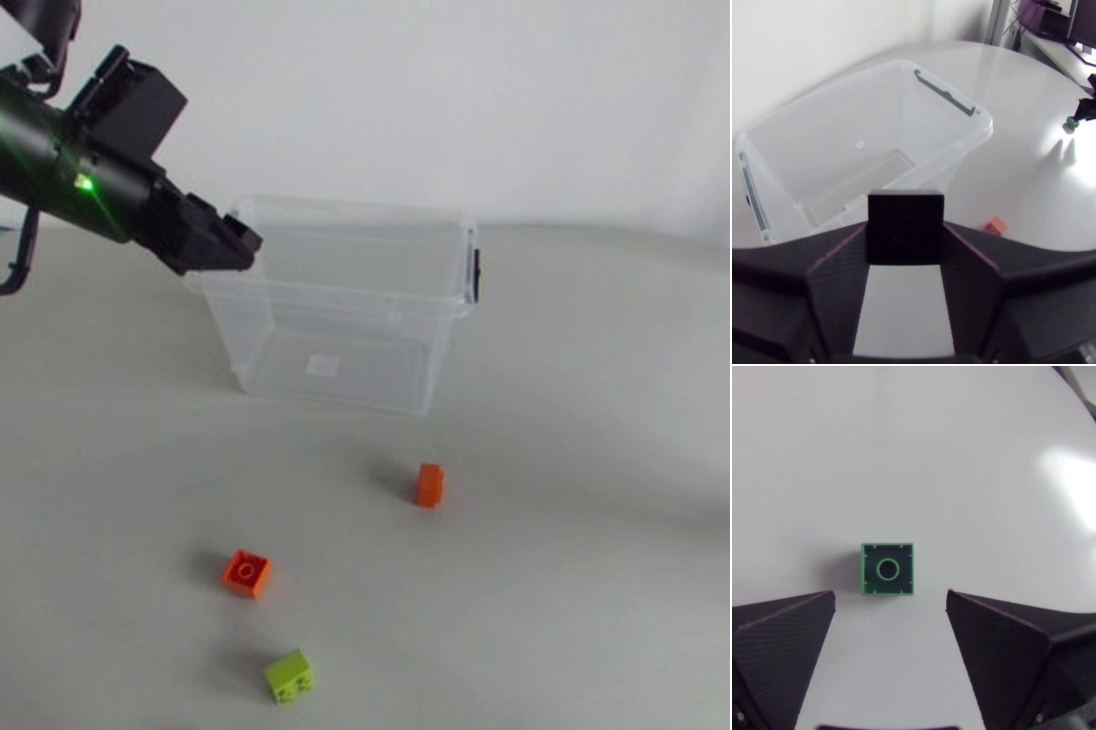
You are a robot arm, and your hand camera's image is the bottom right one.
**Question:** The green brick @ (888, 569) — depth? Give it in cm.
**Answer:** 13.9 centimeters

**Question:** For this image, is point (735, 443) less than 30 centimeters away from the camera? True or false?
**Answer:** true

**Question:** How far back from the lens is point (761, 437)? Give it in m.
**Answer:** 0.156 meters

